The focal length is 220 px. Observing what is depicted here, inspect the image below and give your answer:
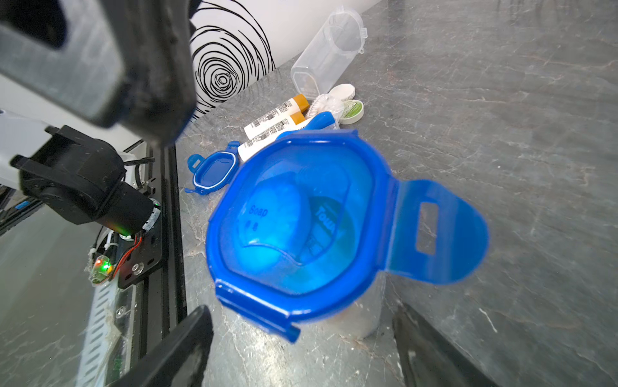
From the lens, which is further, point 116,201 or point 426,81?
point 426,81

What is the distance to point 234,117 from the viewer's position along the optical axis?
467mm

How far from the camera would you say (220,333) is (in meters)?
0.22

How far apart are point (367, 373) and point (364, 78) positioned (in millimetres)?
394

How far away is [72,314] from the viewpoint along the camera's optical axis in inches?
11.77

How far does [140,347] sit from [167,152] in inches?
14.18

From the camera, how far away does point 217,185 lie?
0.34 m

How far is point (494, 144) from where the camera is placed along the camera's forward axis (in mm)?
235

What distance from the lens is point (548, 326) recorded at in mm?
149

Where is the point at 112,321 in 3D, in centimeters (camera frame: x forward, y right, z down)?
(26.9, -23.8, 15.0)

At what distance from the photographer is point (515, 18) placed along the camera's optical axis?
0.34 meters

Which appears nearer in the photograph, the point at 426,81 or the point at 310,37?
the point at 426,81

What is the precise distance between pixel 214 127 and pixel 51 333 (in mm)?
390

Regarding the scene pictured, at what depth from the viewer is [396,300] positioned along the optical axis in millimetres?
187

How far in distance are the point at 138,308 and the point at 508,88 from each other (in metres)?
0.53

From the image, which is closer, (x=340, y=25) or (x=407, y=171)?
(x=407, y=171)

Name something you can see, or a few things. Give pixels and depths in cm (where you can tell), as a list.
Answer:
- blue toothbrush (319,122): 31.7 cm
- blue lid (297,217)

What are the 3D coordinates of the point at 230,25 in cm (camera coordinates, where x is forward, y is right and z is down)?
(51.2, -17.2, -36.9)
